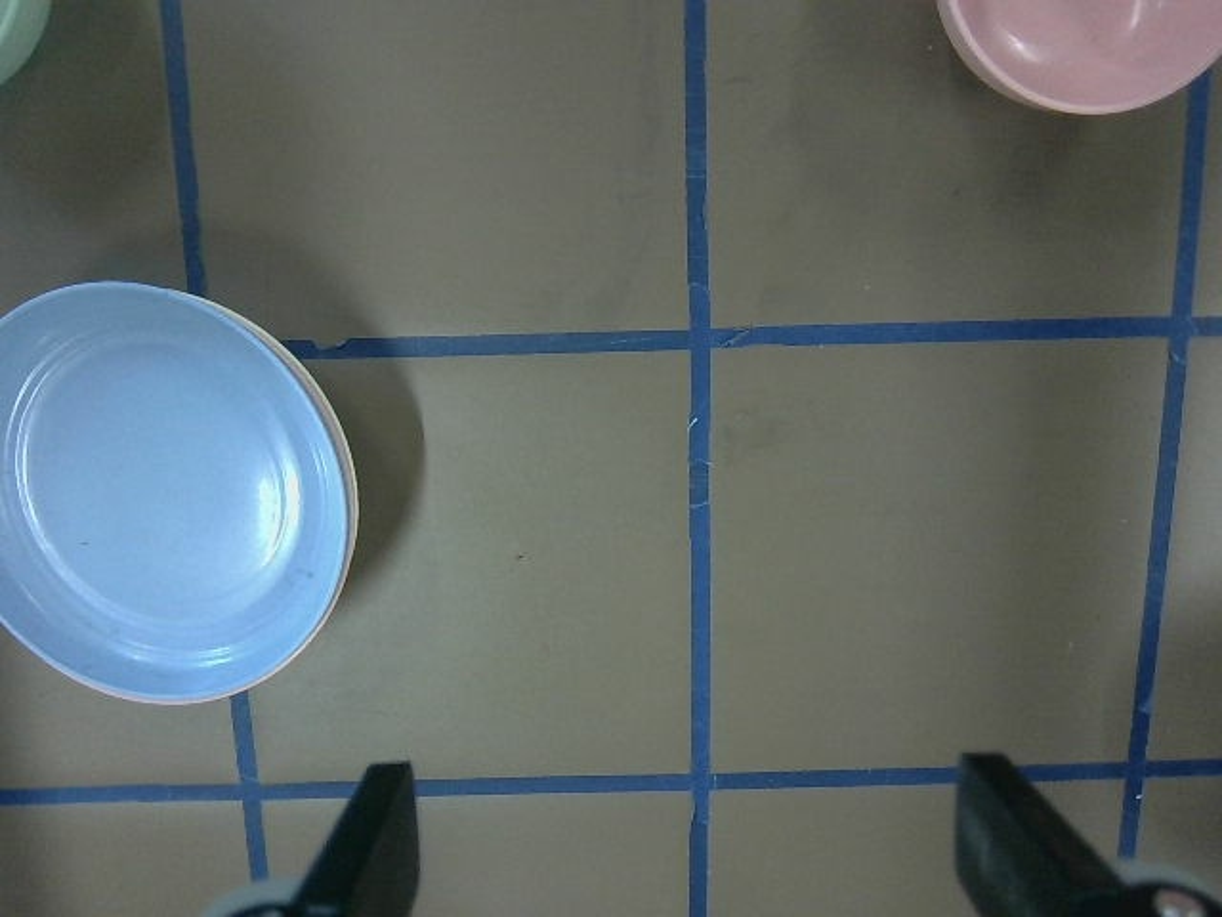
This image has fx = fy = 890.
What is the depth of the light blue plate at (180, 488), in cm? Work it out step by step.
Physical span ≈ 20.3 cm
Opposite edges: (177, 293), (177, 702)
Span in the image = 702 − 293 = 409 px
Depth = focal length × physical span ÷ span in the image = 890 × 20.3 ÷ 409 = 44.2 cm
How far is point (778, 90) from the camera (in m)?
0.418
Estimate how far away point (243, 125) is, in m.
0.421
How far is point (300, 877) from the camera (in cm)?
49.6
